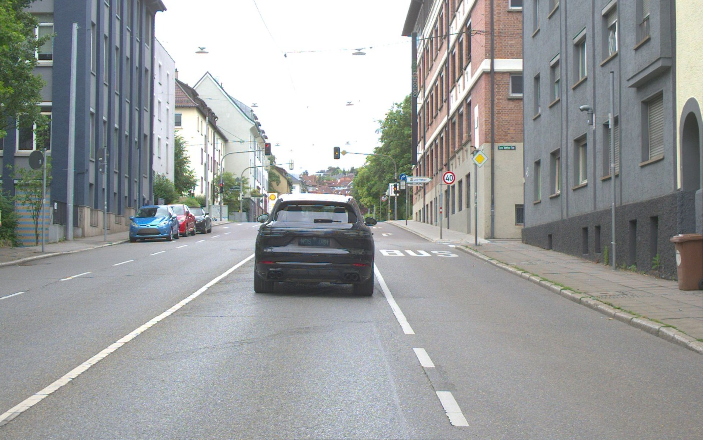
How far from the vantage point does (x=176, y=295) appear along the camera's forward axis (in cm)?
2046

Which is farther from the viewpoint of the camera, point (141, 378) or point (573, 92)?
point (573, 92)

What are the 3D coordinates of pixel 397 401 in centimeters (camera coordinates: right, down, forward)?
(38, 142, 969)

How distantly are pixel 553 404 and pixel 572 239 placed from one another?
2505 cm

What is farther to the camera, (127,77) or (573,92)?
(127,77)

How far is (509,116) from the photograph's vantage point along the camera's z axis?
5308 cm

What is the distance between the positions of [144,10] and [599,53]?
38.8 metres

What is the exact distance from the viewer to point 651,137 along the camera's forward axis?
1011 inches

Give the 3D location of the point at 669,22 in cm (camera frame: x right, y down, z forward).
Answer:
(599, -359, 2346)

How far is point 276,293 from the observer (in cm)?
2017

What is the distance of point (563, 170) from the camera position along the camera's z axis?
3661 centimetres

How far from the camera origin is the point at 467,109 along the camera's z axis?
6574 cm

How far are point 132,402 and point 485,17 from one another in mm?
50055

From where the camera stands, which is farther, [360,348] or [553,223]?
[553,223]

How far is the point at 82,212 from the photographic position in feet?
162

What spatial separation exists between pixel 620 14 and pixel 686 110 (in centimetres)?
700

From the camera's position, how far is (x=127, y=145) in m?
61.6

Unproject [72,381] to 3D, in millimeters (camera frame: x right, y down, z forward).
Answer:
(-2331, 1390, 10562)

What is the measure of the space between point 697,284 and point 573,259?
1123 centimetres

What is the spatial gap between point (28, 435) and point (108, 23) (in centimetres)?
4964

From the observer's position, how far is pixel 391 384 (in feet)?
34.9

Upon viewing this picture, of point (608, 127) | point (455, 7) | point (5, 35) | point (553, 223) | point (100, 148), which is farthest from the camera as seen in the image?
point (455, 7)

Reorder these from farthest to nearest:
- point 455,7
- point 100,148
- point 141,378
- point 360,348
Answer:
point 455,7, point 100,148, point 360,348, point 141,378
